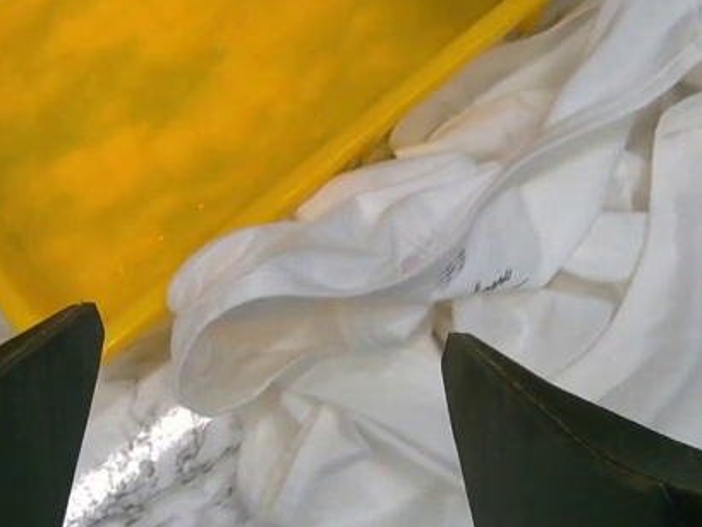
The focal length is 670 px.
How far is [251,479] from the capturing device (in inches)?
12.68

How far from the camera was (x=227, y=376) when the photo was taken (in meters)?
0.278

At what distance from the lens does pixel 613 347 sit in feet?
0.984

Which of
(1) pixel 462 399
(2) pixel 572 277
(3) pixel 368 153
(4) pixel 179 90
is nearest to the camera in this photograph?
(1) pixel 462 399

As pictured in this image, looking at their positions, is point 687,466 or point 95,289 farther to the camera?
point 95,289

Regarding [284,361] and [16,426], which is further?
[284,361]

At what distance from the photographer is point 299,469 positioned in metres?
0.282

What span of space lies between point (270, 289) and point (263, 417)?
0.355ft

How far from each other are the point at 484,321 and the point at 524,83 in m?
0.147

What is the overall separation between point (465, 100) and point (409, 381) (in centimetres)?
17.2

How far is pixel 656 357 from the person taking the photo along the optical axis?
295 mm

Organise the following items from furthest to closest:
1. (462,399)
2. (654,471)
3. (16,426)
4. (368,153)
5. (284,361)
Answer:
(368,153), (284,361), (462,399), (16,426), (654,471)

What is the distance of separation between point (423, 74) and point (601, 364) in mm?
156

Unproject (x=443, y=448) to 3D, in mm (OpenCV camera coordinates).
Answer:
(37, 75, 277)

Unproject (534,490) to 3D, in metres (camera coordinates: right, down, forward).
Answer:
(0.025, 0.032, 0.096)

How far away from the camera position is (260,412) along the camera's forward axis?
1.063ft

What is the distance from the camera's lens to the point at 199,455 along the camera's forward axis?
33.6cm

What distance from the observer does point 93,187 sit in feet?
1.193

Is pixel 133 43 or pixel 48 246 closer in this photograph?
pixel 48 246

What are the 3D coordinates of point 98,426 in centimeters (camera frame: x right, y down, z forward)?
(-13.0, 8.4, 33.5)

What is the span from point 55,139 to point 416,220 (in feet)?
0.721

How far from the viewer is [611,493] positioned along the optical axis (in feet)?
0.239

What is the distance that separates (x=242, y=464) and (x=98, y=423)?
7.9 cm
